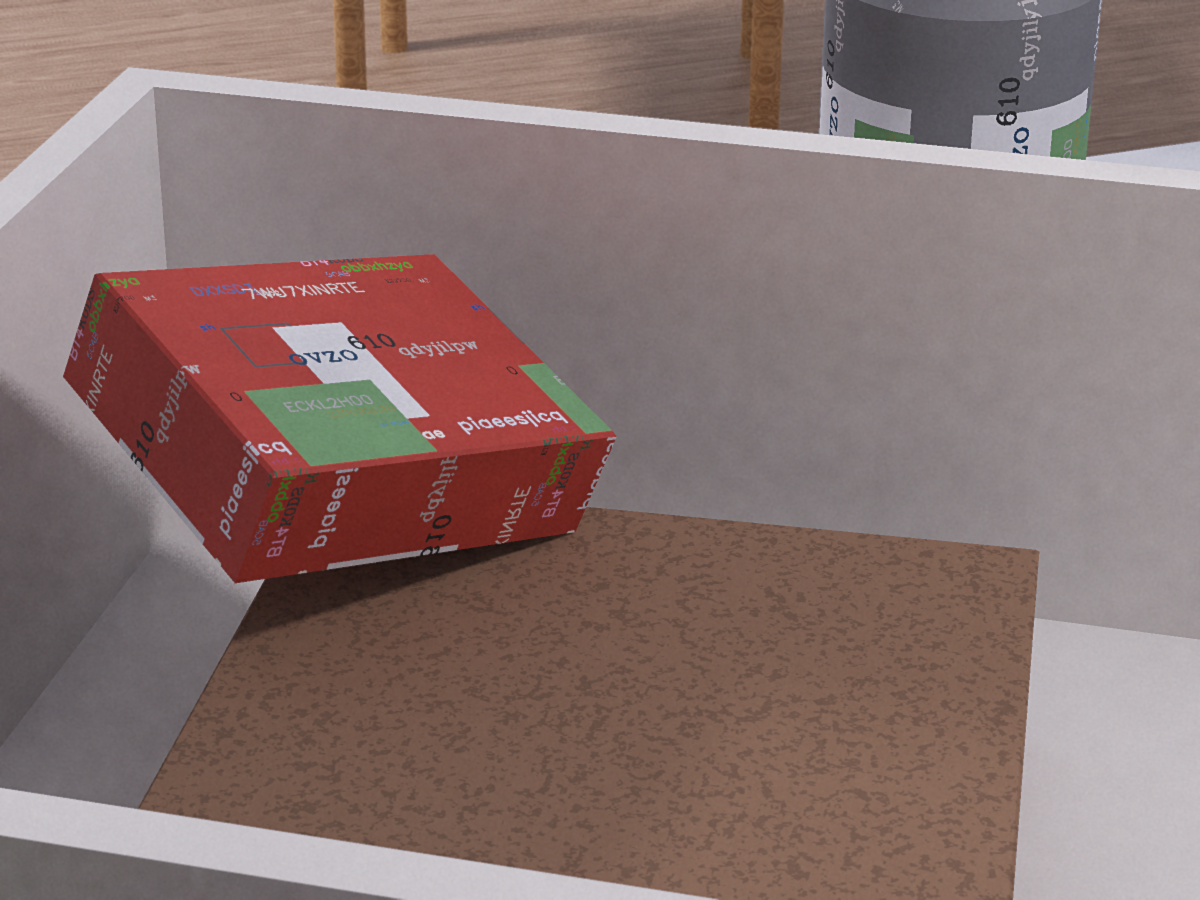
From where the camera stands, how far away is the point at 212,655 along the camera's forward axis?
25.98 inches

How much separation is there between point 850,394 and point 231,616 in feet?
0.527

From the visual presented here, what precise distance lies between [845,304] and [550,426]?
96 millimetres

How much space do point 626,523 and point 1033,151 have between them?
16.2 centimetres

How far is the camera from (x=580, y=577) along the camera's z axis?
0.595 metres

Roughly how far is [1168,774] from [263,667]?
0.678 ft

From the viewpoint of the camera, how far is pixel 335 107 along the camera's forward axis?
0.659 metres

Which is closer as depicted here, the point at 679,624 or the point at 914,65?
the point at 679,624

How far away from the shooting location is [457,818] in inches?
20.38

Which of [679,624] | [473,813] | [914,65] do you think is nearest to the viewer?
[473,813]

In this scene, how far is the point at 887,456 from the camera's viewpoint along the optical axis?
2.188ft

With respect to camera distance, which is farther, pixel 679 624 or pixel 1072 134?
pixel 1072 134

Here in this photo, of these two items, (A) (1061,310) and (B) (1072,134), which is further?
(B) (1072,134)

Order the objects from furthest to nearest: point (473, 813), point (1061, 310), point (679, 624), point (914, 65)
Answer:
point (914, 65) > point (1061, 310) > point (679, 624) > point (473, 813)

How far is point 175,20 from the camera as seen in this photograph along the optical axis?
299.0 centimetres

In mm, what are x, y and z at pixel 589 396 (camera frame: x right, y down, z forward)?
(-3, -13, 679)

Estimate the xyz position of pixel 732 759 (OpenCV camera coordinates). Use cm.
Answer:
(2.6, 6.0, 53.5)

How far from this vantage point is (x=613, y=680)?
1.835 ft

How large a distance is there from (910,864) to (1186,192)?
0.190 meters

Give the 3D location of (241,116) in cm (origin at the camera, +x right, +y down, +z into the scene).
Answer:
(-8.7, -8.1, 66.6)

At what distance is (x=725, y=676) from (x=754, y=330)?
12.4 centimetres

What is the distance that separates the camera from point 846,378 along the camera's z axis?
660 millimetres

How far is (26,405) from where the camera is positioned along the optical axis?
617 millimetres
